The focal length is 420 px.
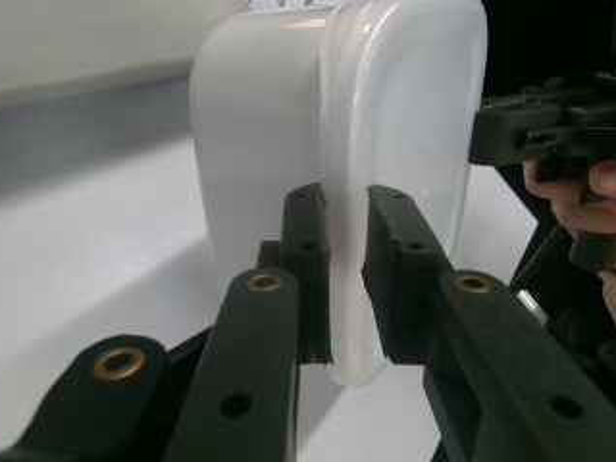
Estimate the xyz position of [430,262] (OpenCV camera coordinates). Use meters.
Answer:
(0.024, 0.006, 0.080)

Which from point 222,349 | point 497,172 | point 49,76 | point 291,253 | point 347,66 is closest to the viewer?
point 222,349

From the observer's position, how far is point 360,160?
0.384ft

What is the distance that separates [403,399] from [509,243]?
25.9cm

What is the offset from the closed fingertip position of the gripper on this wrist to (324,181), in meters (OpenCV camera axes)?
(-0.002, -0.010, 0.015)

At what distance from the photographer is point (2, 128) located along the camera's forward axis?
0.203 metres

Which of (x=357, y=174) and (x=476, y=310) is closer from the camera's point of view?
(x=476, y=310)

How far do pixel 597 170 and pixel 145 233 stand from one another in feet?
0.744

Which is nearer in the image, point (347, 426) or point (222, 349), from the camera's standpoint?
point (222, 349)

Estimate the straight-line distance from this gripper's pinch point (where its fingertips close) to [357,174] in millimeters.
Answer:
17

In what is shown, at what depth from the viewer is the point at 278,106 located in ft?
0.441

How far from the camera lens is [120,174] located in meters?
0.227

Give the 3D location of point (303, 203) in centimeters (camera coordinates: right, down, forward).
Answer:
(-0.1, -0.7, 10.7)

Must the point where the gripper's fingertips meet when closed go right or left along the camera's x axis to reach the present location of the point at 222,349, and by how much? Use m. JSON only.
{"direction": "left", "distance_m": 0.019}

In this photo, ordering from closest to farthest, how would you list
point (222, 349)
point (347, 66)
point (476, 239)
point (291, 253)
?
point (222, 349) → point (291, 253) → point (347, 66) → point (476, 239)

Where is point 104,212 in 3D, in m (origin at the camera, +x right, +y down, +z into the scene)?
(-0.102, -0.009, 0.213)

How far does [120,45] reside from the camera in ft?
0.818

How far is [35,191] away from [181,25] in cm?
15.6

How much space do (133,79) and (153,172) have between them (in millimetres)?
59

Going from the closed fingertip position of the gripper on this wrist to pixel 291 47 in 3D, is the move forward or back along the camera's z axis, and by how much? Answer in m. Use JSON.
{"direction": "forward", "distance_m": 0.024}

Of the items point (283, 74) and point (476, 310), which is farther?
point (283, 74)

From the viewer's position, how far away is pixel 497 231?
449mm

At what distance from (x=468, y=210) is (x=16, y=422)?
0.406 meters

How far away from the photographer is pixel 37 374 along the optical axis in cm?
16.8

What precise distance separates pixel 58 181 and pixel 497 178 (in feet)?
1.555

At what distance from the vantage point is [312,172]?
0.448ft

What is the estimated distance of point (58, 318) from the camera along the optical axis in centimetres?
18.1
